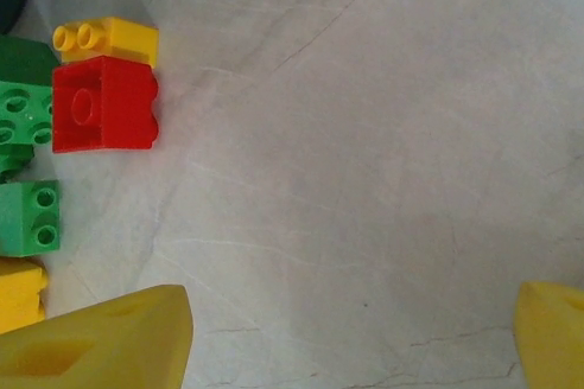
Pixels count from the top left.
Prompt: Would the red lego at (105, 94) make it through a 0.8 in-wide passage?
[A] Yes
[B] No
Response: B

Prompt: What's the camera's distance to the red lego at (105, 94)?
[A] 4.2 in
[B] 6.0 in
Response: B

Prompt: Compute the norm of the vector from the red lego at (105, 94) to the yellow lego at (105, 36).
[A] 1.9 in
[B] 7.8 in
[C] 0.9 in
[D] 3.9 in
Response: C

